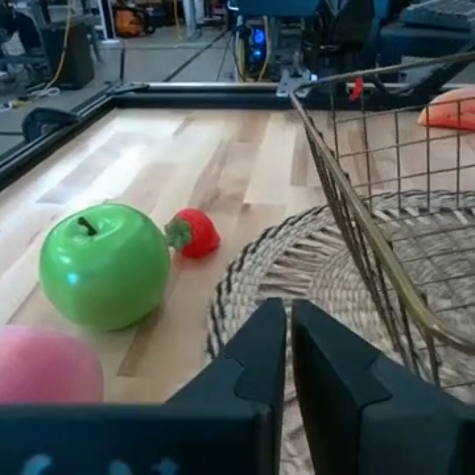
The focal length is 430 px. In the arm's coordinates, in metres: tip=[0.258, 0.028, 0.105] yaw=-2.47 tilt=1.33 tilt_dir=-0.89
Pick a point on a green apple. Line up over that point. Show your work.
Green apple: pixel (106, 250)
Where the gripper would land: below the image
Error right in the image ≈ -0.090 m
Error up in the image ≈ 0.111 m
Image right, in the arm's axes = (cos(yaw), sin(yaw)) = (cos(-2.47), sin(-2.47)) = (-0.783, -0.622)
Image up, in the arm's axes = (-sin(yaw), cos(yaw)) = (0.622, -0.783)
Move = error right × image right + error up × image up = -0.090 × (-0.783, -0.622) + 0.111 × (0.622, -0.783) = (0.140, -0.031) m
New position = tip + move = (0.258, 0.028) + (0.140, -0.031) = (0.398, -0.003) m
Distance to move = √(0.140² + (-0.031)²) = 0.143 m
Lined up before the move (within 0.02 m)? 0.143 ≥ 0.02, so no
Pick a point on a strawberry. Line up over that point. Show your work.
Strawberry: pixel (190, 230)
Where the gripper would land: below the image
Error right in the image ≈ -0.056 m
Error up in the image ≈ 0.186 m
Image right, in the arm's axes = (cos(yaw), sin(yaw)) = (cos(-2.47), sin(-2.47)) = (-0.783, -0.622)
Image up, in the arm's axes = (-sin(yaw), cos(yaw)) = (0.622, -0.783)
Move = error right × image right + error up × image up = -0.056 × (-0.783, -0.622) + 0.186 × (0.622, -0.783) = (0.160, -0.111) m
New position = tip + move = (0.258, 0.028) + (0.160, -0.111) = (0.418, -0.083) m
Distance to move = √(0.160² + (-0.111)²) = 0.195 m
Lined up before the move (within 0.02 m)? 0.195 ≥ 0.02, so no
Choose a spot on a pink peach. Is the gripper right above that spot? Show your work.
Pink peach: pixel (27, 364)
Where the gripper would land: below the image
Error right in the image ≈ -0.103 m
Error up in the image ≈ 0.036 m
Image right, in the arm's axes = (cos(yaw), sin(yaw)) = (cos(-2.47), sin(-2.47)) = (-0.783, -0.622)
Image up, in the arm's axes = (-sin(yaw), cos(yaw)) = (0.622, -0.783)
Move = error right × image right + error up × image up = -0.103 × (-0.783, -0.622) + 0.036 × (0.622, -0.783) = (0.103, 0.036) m
New position = tip + move = (0.258, 0.028) + (0.103, 0.036) = (0.361, 0.064) m
Distance to move = √(0.103² + 0.036²) = 0.109 m
Lined up (within 0.02 m)? 0.109 ≥ 0.02, so no
